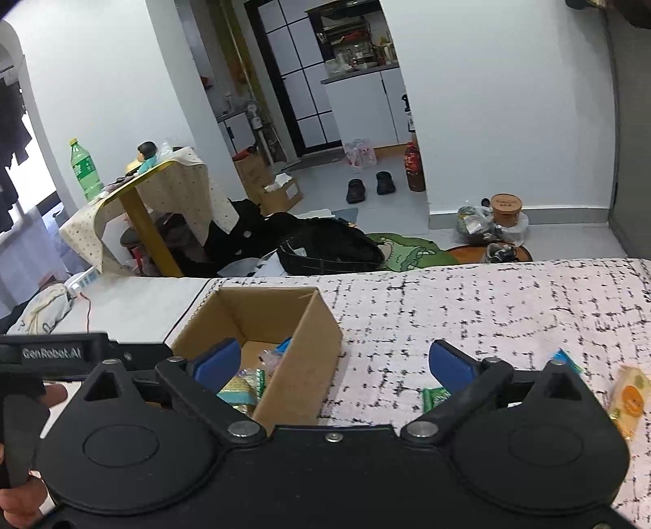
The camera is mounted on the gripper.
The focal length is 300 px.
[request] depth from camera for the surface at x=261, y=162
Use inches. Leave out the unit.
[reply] 79.0
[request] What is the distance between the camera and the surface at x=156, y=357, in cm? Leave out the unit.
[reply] 16.5
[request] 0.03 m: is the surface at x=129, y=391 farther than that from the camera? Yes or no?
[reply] yes
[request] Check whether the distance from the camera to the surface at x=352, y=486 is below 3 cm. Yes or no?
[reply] no
